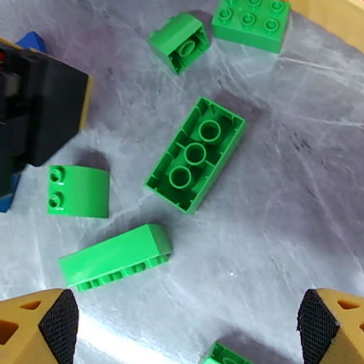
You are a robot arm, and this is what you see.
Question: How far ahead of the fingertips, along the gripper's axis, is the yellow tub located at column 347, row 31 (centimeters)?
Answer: 15.6

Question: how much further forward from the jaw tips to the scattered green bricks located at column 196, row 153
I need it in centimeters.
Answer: 12.9

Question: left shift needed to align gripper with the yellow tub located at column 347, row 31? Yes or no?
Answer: No

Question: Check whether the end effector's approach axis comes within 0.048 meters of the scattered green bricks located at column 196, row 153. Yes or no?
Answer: Yes

